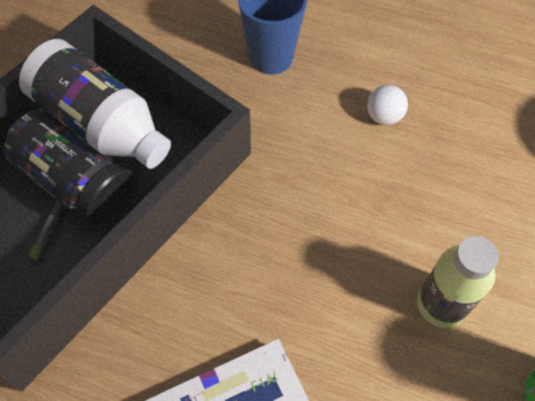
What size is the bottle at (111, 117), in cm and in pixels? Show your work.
Actual size ~ 14.5 cm
Edges: (29, 56), (164, 157)
Size in pixels = sqrt((164 - 29)**2 + (157 - 56)**2) = 169 px
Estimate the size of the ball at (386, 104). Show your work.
Actual size ~ 3.9 cm
Edges: (373, 119), (401, 90)
Size in pixels = sqrt((401 - 373)**2 + (119 - 90)**2) = 40 px
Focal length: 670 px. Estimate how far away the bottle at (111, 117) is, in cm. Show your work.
Distance = focal length * actual size / size in pixels = 670 * 14.5 / 169 = 57.5 cm
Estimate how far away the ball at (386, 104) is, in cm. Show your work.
Distance = focal length * actual size / size in pixels = 670 * 3.9 / 40 = 65.3 cm
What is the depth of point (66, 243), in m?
0.618
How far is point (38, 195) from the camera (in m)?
0.641
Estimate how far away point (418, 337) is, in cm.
58.3
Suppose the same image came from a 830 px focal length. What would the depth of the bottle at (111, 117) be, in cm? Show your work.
Distance = focal length * actual size / size in pixels = 830 * 14.5 / 169 = 71.2 cm
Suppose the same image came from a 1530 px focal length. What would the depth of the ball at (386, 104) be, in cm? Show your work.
Distance = focal length * actual size / size in pixels = 1530 * 3.9 / 40 = 149.2 cm
